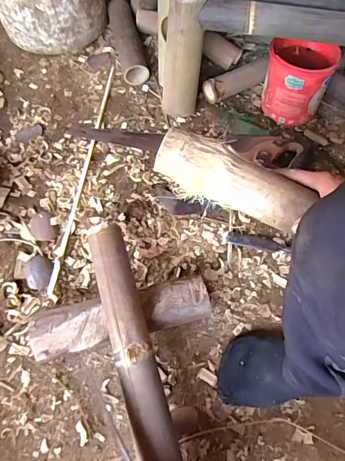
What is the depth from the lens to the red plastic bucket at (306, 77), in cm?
83.4
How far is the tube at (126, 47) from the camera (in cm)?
93.9
